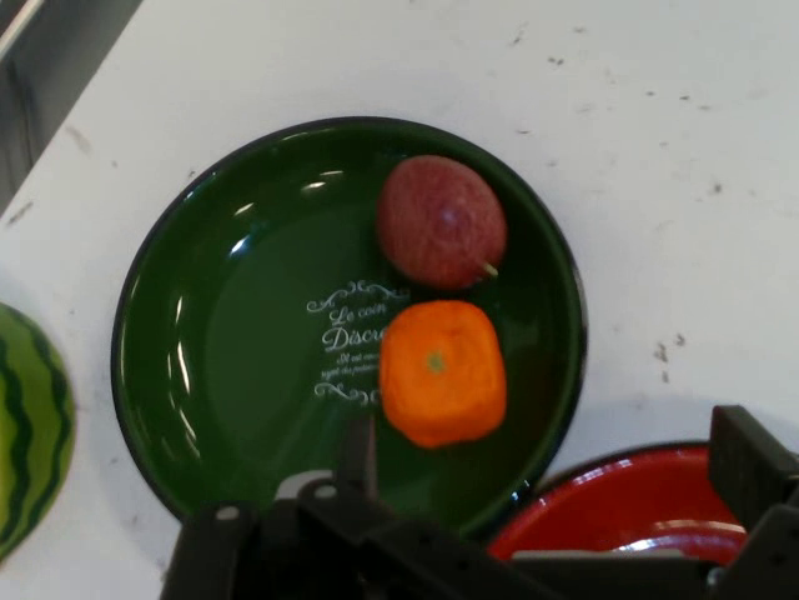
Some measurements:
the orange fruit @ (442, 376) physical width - 2.1 inches.
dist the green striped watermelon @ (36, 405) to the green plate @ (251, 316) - 4.2 inches.
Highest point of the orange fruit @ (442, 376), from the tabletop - 1.9 inches.
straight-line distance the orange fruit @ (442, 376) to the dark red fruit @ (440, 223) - 2.7 inches.
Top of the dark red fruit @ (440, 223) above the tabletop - 2.3 inches.
